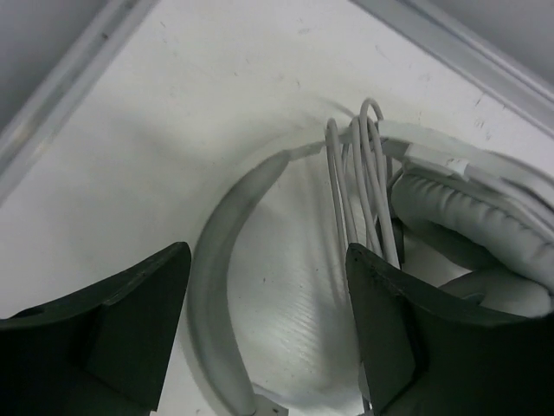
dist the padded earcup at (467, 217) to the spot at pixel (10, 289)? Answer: 0.272m.
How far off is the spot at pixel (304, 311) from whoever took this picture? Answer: 0.230m.
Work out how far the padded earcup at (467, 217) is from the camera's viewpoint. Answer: 0.168m.
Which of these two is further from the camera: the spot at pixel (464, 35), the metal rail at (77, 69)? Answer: The spot at pixel (464, 35).
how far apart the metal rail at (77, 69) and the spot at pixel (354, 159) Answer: 0.208m.
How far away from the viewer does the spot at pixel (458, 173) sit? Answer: 0.163m.
